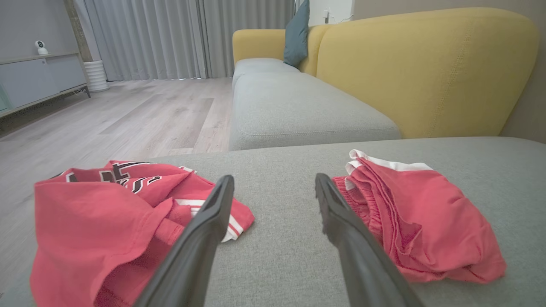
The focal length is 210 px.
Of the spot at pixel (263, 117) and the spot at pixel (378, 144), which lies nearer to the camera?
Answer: The nearer one is the spot at pixel (378, 144).
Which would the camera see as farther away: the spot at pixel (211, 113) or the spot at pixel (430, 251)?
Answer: My answer is the spot at pixel (211, 113).
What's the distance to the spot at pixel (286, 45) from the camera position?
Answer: Roughly 1.918 m from the viewpoint.
